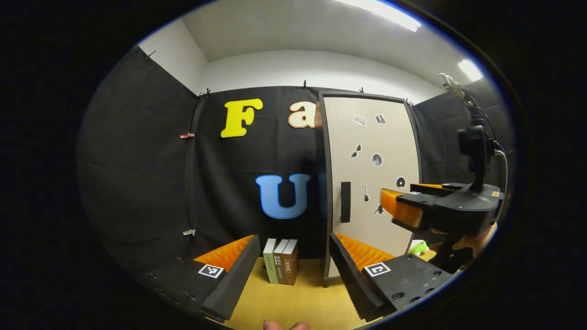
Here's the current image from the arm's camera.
**Question:** How far does the spot at pixel (393,146) sit from the spot at pixel (343,135)? Give it in centimetres.
**Answer:** Measured in 3D, the distance from the spot at pixel (343,135) to the spot at pixel (393,146) is 19.3 cm.

**Question:** what depth is the spot at pixel (276,255) at
Give it in centimetres.
**Answer:** The spot at pixel (276,255) is at a depth of 49.2 cm.

**Question:** How far is the spot at pixel (412,160) from where the picture was taken? Give it in centimetres.
**Answer:** The spot at pixel (412,160) appears at a camera distance of 40.9 cm.

**Question:** Depth estimate for the spot at pixel (343,135), please. Give it in centimetres.
**Answer:** The range from the camera to the spot at pixel (343,135) is 45.6 cm.

